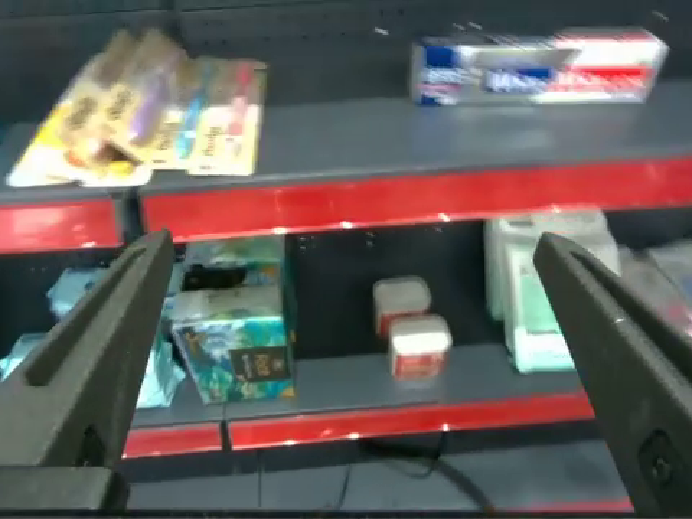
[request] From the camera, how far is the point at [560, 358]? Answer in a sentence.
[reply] It's 0.707 m away.
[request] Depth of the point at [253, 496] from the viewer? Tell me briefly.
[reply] Maybe 0.929 m.
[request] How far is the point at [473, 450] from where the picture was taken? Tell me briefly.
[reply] Estimated at 1.030 m.
